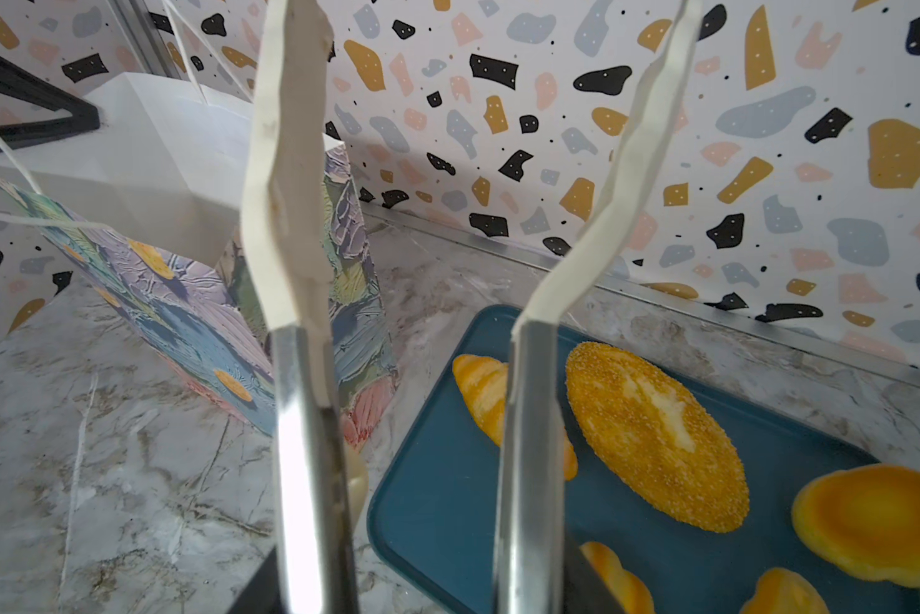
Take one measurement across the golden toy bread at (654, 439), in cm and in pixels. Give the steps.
Physical span ~ 9.0 cm
Endpoints: (620, 477), (694, 397)
Apparent span = sqrt((694 - 620)**2 + (477 - 397)**2) = 109 px
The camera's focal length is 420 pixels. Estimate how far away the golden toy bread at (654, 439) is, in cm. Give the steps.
Distance from the camera = focal length * physical span / apparent span = 420 * 9.0 / 109 = 34.7 cm
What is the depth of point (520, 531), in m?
0.064
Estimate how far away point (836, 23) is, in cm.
30.4
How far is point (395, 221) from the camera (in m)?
0.614
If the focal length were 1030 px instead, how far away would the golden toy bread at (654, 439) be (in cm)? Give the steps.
Distance from the camera = focal length * physical span / apparent span = 1030 * 9.0 / 109 = 85.0 cm
